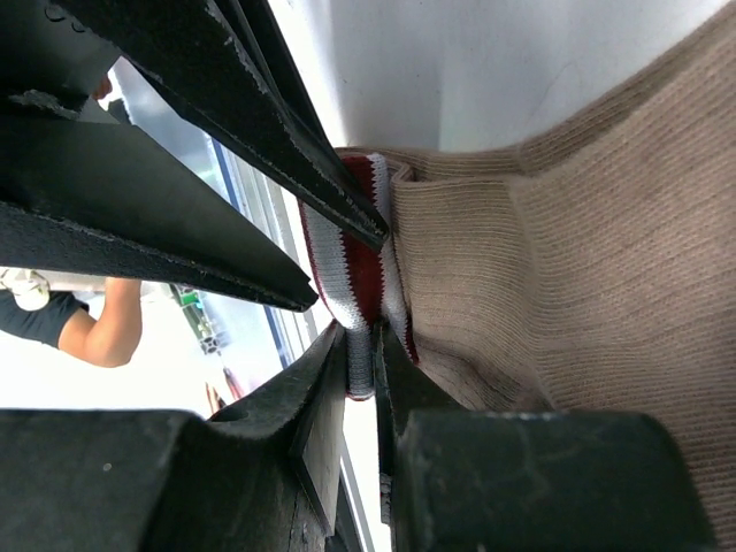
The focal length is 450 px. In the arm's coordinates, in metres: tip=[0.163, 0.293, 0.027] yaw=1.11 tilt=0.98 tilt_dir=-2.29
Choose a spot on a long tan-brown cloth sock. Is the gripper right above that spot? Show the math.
Long tan-brown cloth sock: pixel (568, 255)
Spot straight below the gripper: (397, 312)
Error right in the picture: about 0.054 m
Error up in the picture: about 0.055 m
Picture right, in the arm's axes = (cos(yaw), sin(yaw)) = (cos(1.11), sin(1.11)) = (0.445, 0.896)
Picture up, in the arm's axes = (-sin(yaw), cos(yaw)) = (-0.896, 0.445)
Move = error right * picture right + error up * picture up = 0.054 * (0.445, 0.896) + 0.055 * (-0.896, 0.445) = (-0.025, 0.073) m
Target = tip + move = (0.163, 0.293) + (-0.025, 0.073) = (0.138, 0.366) m
Distance to move = sqrt((-0.025)^2 + 0.073^2) = 0.077 m
Lined up (within 0.02 m)? 0.077 >= 0.02, so no
